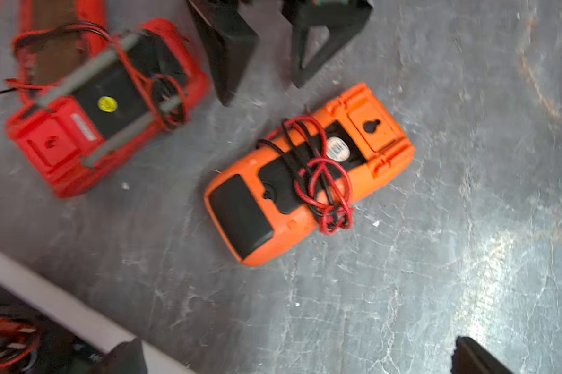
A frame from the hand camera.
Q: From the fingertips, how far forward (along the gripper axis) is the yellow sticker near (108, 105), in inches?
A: 8.4in
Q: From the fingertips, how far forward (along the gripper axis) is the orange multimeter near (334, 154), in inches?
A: 7.0in
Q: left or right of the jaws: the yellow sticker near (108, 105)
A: left
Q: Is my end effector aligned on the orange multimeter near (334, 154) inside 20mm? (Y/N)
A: N
